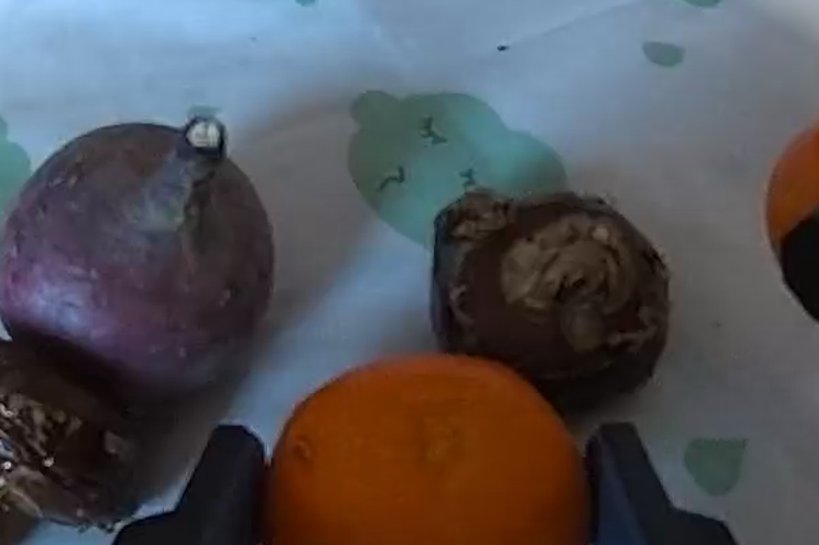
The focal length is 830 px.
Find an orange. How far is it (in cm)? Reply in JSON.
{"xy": [427, 498], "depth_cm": 9.9}
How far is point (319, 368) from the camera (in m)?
0.154
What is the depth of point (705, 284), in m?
0.163
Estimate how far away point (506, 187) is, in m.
0.184
